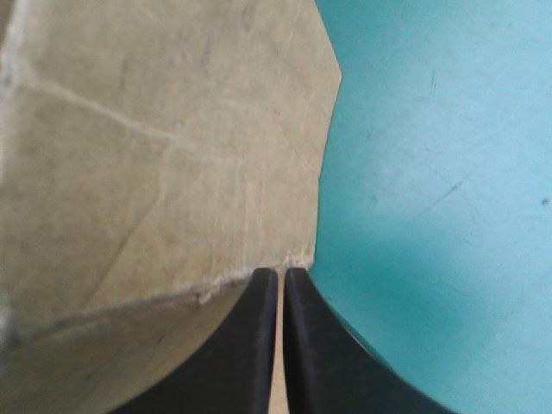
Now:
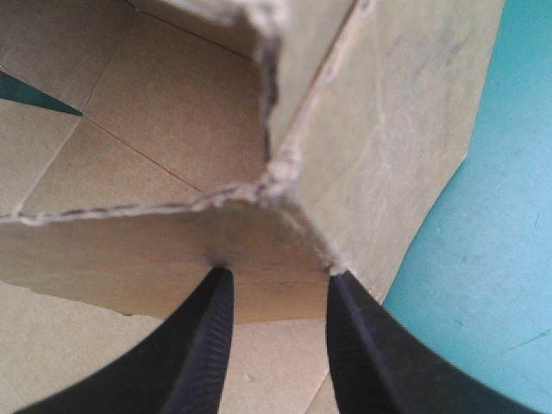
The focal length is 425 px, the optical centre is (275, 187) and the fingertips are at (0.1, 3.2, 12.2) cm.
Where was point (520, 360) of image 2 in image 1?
[437, 218]
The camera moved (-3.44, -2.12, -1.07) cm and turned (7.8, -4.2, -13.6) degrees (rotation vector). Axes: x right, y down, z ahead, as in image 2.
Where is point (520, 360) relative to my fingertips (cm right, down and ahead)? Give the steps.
Match in image 1: (437, 218)
Lens distortion: small
Corrected for the turn = (437, 218) rotated by (-7.8, 4.2, 13.6) degrees = (459, 322)
Shift in x = 459 - 520 = -61 px
Pixels from centre = 459 - 275 = 184 px
Depth = (focal length · move right - pixels from centre · move ahead) / shift = (425 · (-3.44) - 184 · (-1.07)) / (-61) = (-1462 - (-196.88)) / (-61) = -1265.12 / (-61) = 20.7 cm
Right of the camera ≈ 11.8 cm
Down from the camera ≈ 8.3 cm
From the fingertips = (right, down, depth) - fingertips = (11.8, 8.3, 20.7) - (0.1, 3.2, 12.2) = (11.7, 5.1, 8.5) cm
Is that point where the fingertips would close? no
